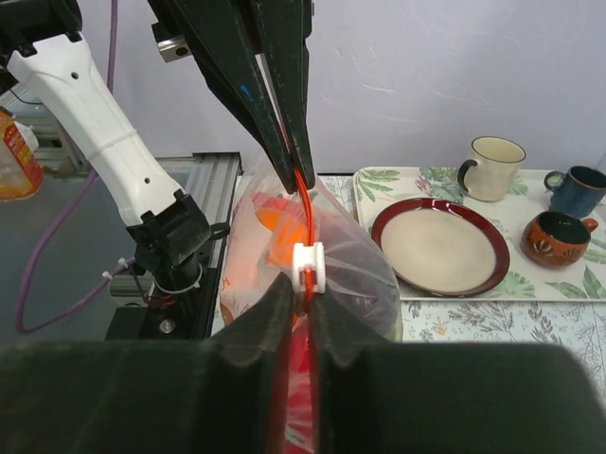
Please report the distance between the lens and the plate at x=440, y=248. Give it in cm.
Roughly 57.0 cm.
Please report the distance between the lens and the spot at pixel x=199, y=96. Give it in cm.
Roughly 67.2 cm.
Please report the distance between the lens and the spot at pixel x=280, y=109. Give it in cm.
Roughly 15.1 cm.
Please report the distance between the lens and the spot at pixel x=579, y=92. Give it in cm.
Roughly 66.4 cm.
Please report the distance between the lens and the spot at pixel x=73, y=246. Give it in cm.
Roughly 57.9 cm.
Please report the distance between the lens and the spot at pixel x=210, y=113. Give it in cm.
Roughly 69.6 cm.
